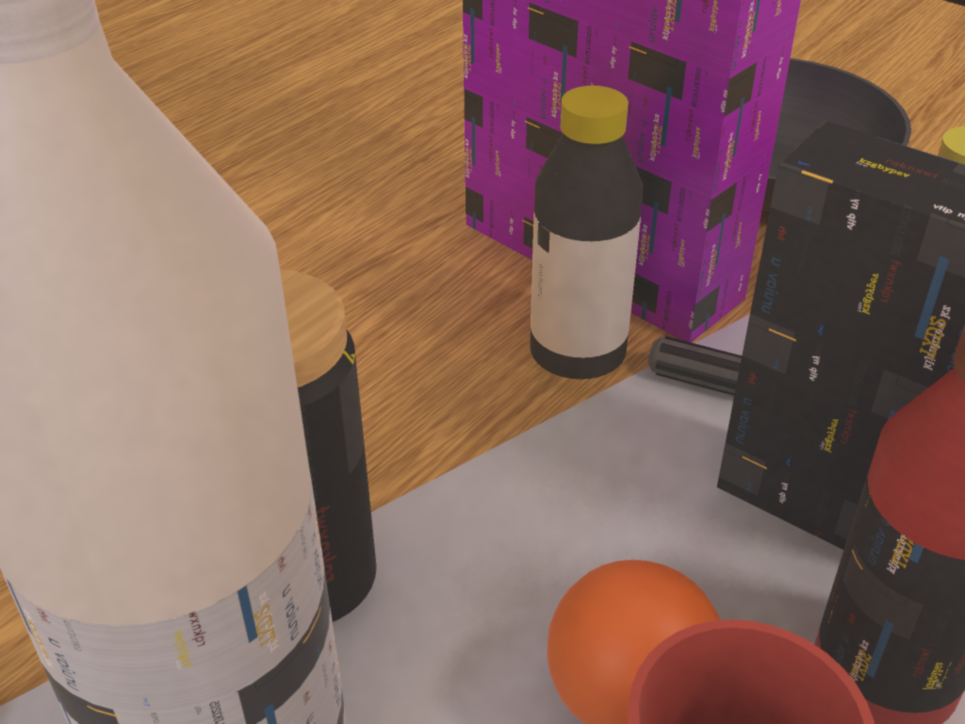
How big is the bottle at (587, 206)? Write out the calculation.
Physical span ≈ 15.1 cm
Edges: (575, 378), (596, 86)
Apparent span = √((596 - 575)² + (378 - 86)²) = 293 px
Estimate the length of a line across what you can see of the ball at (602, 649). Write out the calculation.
Physical span ≈ 6.3 cm
Edges: (560, 698), (675, 569)
Apparent span = √((675 - 560)² + (698 - 569)²) = 173 px
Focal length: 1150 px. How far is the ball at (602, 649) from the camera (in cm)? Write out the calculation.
Distance from the camera = focal length × physical span / apparent span = 1150 × 6.3 / 173 = 41.9 cm
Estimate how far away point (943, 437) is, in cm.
36.2
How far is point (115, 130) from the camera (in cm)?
23.8
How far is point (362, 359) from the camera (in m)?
0.61
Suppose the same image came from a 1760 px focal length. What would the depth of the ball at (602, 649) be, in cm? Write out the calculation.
Distance from the camera = focal length × physical span / apparent span = 1760 × 6.3 / 173 = 64.1 cm
